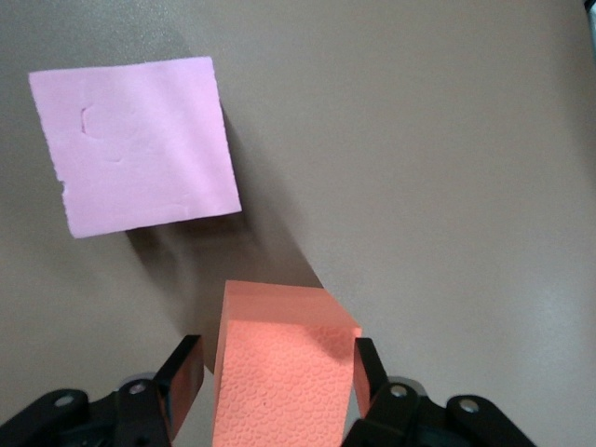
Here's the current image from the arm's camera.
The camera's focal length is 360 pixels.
> Which is further off, the point at (567,422) or the pink block seen at (140,144)? Reply in plain English.
Of the pair the point at (567,422) and the pink block seen at (140,144), the one farther out is the point at (567,422).
> Which is further off, the point at (497,297) or the point at (87,204)? Reply in plain English.
Of the pair the point at (497,297) and the point at (87,204), the one farther out is the point at (497,297).
> Which is further off, the point at (68,163) or the point at (521,128)? Reply in plain English.
Of the pair the point at (68,163) and the point at (521,128), the one farther out is the point at (521,128).
> What distance is there between the point at (322,27) and the pink block seen at (140,144) in mm? No need to be exact. Reply in plain English.
The Euclidean distance from the point at (322,27) to the pink block seen at (140,144) measures 127 mm.
> What's the distance to the point at (322,27) from the camera position in mm? No need to be exact. Reply in plain English.
Measured from the camera, the point at (322,27) is 199 mm away.
> What depth would a depth sensor at the camera report for the point at (301,195) in mm? No need to be exact. Reply in plain English.
The point at (301,195) sits 208 mm from the camera.
> The point at (301,195) is how far from the point at (87,204) in mm? No need to be exact. Reply in plain English.
The Euclidean distance from the point at (87,204) to the point at (301,195) measures 110 mm.
